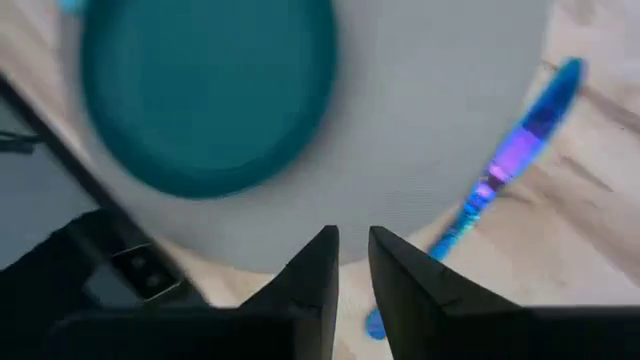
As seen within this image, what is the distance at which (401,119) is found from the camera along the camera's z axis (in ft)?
0.737

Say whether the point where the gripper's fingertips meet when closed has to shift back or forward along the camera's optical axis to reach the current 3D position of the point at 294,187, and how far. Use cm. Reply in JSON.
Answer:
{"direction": "forward", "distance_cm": 13.2}

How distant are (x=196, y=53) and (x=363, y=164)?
0.152 m

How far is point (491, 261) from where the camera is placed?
21.7 centimetres

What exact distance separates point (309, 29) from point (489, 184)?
0.533ft

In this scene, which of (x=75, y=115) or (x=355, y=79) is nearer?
(x=355, y=79)

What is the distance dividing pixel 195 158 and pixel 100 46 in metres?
0.112

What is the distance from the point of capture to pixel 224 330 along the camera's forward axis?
34 mm

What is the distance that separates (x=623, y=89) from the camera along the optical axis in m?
0.197

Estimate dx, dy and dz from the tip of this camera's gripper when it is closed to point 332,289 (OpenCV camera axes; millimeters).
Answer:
(-8, 5, -40)

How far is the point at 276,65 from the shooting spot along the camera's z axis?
0.766ft

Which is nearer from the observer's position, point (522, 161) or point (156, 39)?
point (522, 161)

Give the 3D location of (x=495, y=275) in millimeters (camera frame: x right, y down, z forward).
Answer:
(117, 63, 217)

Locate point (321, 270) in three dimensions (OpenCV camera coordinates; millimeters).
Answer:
(0, 20, 72)

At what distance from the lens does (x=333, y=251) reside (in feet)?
0.274

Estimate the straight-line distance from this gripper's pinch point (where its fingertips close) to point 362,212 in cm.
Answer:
12.5

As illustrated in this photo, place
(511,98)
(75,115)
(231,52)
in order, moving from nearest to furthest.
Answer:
(511,98) < (231,52) < (75,115)

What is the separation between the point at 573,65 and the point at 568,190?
7.9 cm

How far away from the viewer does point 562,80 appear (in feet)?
0.668

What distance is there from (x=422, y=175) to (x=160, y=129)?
20.1 cm

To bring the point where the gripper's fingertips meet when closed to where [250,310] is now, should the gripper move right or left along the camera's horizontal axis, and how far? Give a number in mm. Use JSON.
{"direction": "left", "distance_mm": 18}

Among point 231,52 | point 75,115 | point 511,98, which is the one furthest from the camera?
point 75,115

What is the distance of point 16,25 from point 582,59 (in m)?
0.449

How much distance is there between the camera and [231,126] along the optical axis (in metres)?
0.241

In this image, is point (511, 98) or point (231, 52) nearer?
point (511, 98)

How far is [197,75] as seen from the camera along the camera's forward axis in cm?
24.5

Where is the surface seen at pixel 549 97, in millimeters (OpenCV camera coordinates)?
(146, -54, 206)
